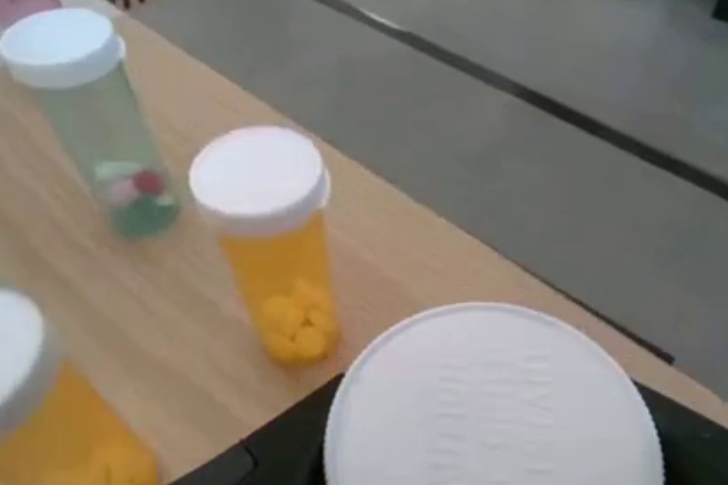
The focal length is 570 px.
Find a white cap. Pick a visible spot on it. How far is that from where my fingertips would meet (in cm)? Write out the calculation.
Where the fingertips would meet: pixel (475, 395), depth ≈ 10.9 cm
White cap: pixel (496, 464), depth ≈ 7.3 cm
Forward = object depth − fingertip depth = 7.3 − 10.9 = -3.6 cm
Right of the fingertips ≈ -0.1 cm
Down from the fingertips ≈ 0.3 cm
Straight-line distance = √(forward² + right² + down²) = √((-3.6)² + (-0.1)² + 0.3²) = 3.6 cm
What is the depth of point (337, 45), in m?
2.01
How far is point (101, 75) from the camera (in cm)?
14.1
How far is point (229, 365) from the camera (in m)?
0.15
